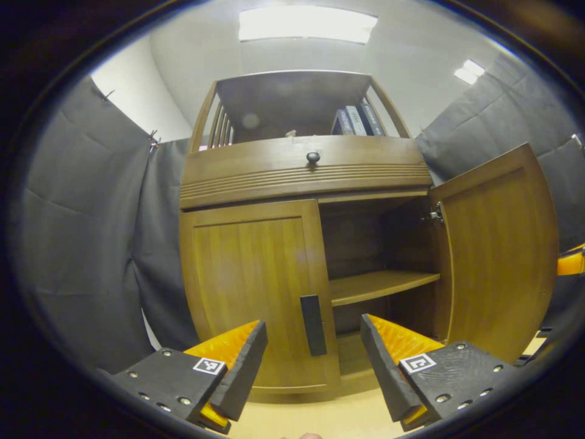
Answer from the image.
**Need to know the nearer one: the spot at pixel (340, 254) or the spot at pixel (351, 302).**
the spot at pixel (351, 302)

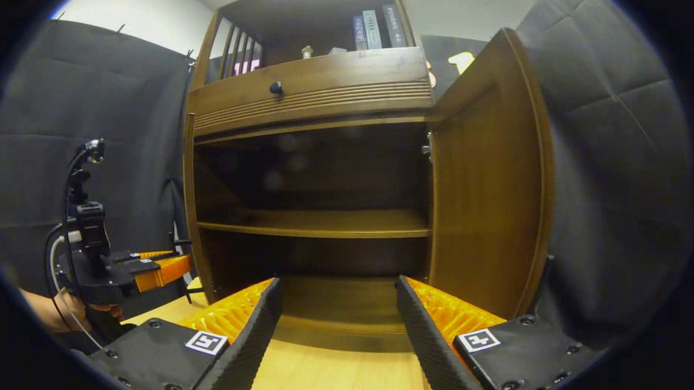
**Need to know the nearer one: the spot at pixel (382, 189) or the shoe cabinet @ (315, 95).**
the shoe cabinet @ (315, 95)

